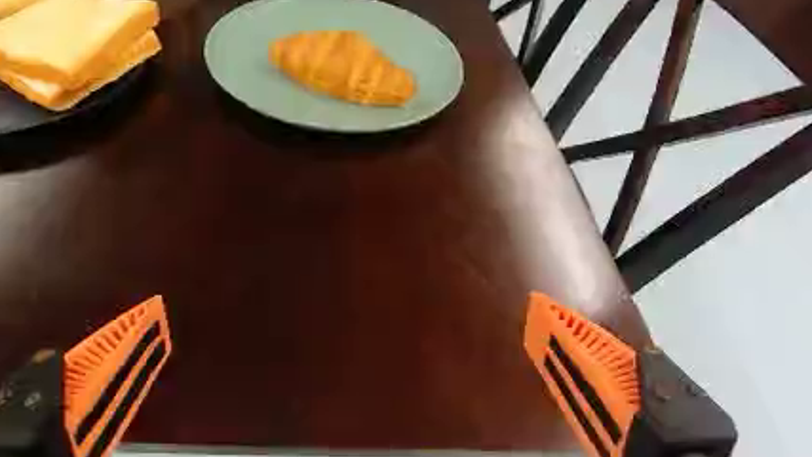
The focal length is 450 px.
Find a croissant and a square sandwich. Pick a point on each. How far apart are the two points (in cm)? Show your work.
Croissant: at (341, 67), depth ≈ 40.1 cm
Square sandwich: at (65, 46), depth ≈ 35.1 cm
Offset in the image plane ≈ 21.4 cm
Depth offset = 40.1 - 35.1 = 5.0 cm
Straight-line distance = sqrt(offset in the image plane^2 + depth offset^2) = sqrt(21.4^2 + 5.0^2) = 22.0 cm
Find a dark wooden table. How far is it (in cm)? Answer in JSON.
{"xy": [274, 242], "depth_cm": 30.4}
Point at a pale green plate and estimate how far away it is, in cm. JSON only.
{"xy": [253, 90], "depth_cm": 40.4}
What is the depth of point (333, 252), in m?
0.305
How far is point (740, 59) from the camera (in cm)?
231.4
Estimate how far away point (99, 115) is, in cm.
37.4
